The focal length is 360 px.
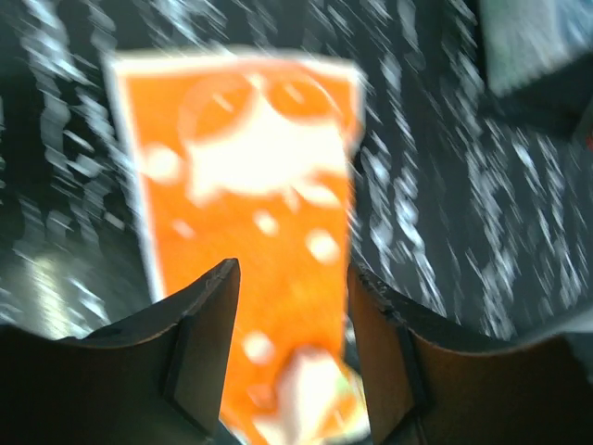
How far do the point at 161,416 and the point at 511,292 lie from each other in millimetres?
537

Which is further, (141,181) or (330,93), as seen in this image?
(330,93)

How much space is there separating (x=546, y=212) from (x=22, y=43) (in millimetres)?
632

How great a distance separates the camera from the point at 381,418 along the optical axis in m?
0.093

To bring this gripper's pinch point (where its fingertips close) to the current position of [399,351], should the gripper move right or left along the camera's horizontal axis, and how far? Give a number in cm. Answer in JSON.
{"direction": "right", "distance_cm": 2.4}

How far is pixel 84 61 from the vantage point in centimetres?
28.2

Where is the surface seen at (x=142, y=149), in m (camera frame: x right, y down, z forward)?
(-0.129, -0.063, 0.298)

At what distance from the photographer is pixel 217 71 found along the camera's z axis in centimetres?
32.1

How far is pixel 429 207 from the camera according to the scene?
430mm

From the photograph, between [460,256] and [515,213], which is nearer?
[460,256]

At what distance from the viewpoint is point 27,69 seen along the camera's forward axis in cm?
26.7

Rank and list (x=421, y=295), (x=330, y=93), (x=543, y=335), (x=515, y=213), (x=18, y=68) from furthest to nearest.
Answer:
1. (x=543, y=335)
2. (x=515, y=213)
3. (x=421, y=295)
4. (x=330, y=93)
5. (x=18, y=68)

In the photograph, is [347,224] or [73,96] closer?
[73,96]

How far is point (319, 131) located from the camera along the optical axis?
0.351 m

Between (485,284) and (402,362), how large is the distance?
460 mm

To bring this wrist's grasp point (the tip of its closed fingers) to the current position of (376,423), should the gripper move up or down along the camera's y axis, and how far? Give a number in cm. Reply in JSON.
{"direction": "down", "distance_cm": 3.6}

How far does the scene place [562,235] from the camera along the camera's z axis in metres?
0.539

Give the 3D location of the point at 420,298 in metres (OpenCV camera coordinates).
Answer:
(0.146, 0.086, 0.429)

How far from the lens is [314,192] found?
0.352 meters

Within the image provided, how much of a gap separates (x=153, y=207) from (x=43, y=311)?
11.5cm

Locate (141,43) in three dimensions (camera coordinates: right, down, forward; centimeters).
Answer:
(-13.0, -15.2, 29.8)

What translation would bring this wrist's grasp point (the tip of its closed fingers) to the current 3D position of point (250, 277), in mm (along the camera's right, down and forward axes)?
(-42, 29, 189)

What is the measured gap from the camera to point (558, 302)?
541 mm

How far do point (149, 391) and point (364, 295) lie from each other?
2.83 inches

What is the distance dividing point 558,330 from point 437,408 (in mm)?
623

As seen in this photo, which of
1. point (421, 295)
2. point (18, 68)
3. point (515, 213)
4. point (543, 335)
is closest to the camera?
point (18, 68)

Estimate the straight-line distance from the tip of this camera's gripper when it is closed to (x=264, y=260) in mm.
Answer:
195
